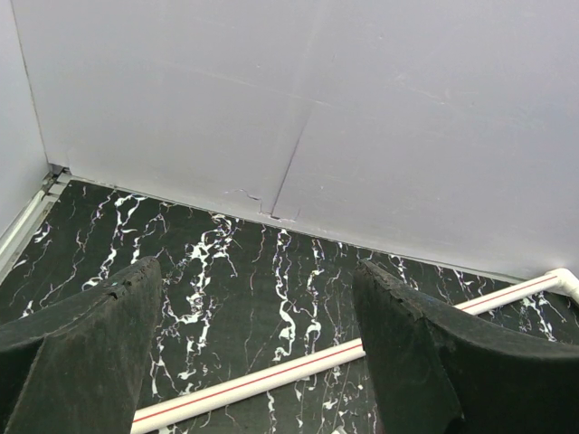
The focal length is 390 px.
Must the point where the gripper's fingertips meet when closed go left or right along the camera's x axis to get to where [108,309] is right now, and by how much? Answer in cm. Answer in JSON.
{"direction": "left", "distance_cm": 3.2}

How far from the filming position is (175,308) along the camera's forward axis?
53.3 cm

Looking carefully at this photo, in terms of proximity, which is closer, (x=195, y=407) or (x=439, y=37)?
(x=195, y=407)

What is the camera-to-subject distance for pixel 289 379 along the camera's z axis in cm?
50.1

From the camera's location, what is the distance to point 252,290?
0.590 metres

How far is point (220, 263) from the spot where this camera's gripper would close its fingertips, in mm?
470

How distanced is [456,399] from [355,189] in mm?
595

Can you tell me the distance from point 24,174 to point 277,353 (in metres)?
0.479

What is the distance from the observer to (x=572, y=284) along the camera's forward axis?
0.764m

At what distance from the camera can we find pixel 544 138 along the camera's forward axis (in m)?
0.584

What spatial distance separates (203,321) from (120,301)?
45.3 centimetres

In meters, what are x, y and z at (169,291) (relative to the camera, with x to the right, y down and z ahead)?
(-0.173, 0.107, 0.549)

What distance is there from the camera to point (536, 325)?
27.76 inches

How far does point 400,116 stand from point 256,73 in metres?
0.211

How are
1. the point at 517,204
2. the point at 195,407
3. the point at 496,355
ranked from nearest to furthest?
the point at 496,355 → the point at 195,407 → the point at 517,204

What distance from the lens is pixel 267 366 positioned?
0.517 m

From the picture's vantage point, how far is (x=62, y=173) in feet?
2.131

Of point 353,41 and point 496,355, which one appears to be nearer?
point 496,355

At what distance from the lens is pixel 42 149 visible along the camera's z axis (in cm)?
62.0

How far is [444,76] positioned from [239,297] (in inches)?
16.30

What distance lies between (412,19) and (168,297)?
0.477 m

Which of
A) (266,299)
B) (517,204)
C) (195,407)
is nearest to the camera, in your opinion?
(195,407)

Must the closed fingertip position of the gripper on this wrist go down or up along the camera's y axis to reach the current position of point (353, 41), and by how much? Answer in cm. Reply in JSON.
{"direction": "up", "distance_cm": 24.0}

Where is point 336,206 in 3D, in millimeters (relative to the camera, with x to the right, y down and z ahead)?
(80, -18, 684)

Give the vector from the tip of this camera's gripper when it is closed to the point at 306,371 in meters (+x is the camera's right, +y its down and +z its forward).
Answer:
(0.034, 0.182, 0.362)

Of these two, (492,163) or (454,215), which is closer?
(492,163)

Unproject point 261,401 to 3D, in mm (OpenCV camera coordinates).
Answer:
(-35, 232, 485)
